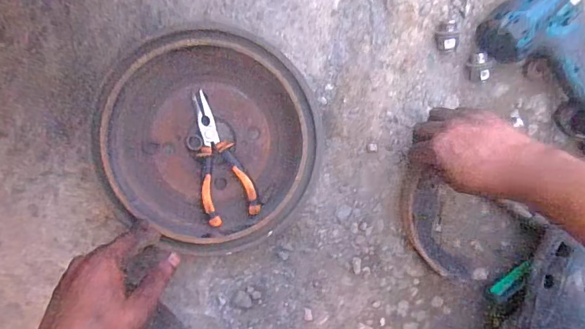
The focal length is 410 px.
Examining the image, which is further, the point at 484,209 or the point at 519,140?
the point at 484,209

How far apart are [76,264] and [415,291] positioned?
39.5 cm

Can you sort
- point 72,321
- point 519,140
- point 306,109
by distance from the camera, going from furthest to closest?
point 306,109 > point 519,140 > point 72,321

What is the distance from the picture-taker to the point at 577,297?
44.7cm

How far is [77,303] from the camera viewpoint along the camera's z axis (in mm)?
302

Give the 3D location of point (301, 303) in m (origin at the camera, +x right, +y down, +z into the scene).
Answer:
(0.011, 0.175, 0.517)

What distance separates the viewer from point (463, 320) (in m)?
0.531

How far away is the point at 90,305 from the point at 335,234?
0.293m

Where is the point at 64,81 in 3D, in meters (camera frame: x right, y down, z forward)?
(-0.259, -0.094, 0.468)

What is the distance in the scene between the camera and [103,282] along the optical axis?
311mm

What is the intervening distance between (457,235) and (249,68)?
335 mm

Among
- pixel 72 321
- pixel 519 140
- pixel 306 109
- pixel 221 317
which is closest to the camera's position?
pixel 72 321

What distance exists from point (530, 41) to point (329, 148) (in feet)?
0.829

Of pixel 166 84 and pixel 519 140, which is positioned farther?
pixel 166 84

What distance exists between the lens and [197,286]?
1.601 feet

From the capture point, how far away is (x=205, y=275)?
490 millimetres

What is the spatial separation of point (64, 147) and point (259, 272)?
0.271m

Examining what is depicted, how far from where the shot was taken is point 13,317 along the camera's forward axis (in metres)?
0.478

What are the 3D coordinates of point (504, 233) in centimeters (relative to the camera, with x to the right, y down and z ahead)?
(27.2, 8.9, 52.8)

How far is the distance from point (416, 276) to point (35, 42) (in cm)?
53.2

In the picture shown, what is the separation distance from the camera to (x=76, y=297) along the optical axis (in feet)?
0.999

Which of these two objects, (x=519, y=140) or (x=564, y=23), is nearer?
(x=519, y=140)

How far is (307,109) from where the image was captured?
44.0cm
